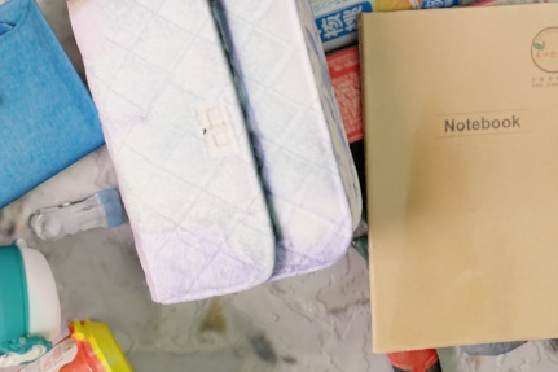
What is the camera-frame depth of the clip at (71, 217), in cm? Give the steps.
Edges: (31, 231), (122, 202)
Physical span across the view ~ 5.8 cm
Span in pixels = sqrt((122 - 31)**2 + (231 - 202)**2) = 96 px
Focal length ~ 1190 px
Distance = focal length * physical span / span in pixels = 1190 * 5.8 / 96 = 71.9 cm
